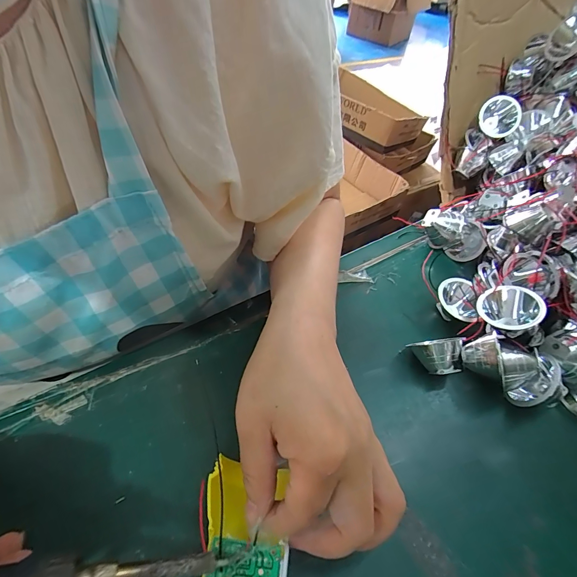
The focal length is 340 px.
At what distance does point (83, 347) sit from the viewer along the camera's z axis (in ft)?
0.699

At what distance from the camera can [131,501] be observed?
204 mm

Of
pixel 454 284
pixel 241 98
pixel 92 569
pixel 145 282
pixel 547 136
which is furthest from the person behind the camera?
pixel 547 136

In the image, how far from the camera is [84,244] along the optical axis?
6.79 inches

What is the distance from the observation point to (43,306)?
7.05 inches

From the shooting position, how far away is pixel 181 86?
5.90 inches

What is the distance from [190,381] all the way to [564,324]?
30.4 centimetres

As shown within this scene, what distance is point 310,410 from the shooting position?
0.153m

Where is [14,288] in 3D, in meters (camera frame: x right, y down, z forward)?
(-0.133, 0.000, 0.166)

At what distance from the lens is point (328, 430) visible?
150 mm

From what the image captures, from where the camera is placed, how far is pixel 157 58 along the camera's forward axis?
5.67 inches

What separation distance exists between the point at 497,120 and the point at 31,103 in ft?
1.506

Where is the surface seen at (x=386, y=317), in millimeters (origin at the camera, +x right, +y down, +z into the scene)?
(90, 27, 312)

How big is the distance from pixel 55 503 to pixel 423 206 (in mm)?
925

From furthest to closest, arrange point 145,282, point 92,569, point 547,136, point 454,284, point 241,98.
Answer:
point 547,136 > point 454,284 > point 145,282 > point 241,98 > point 92,569

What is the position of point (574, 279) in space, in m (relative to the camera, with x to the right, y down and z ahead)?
(0.222, -0.007, 0.264)

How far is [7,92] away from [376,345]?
0.278 m

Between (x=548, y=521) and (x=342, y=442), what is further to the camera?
(x=548, y=521)

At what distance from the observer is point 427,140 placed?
34.63 inches

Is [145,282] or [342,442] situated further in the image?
[145,282]

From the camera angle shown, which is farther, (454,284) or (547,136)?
(547,136)

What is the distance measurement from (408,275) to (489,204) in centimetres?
11.5
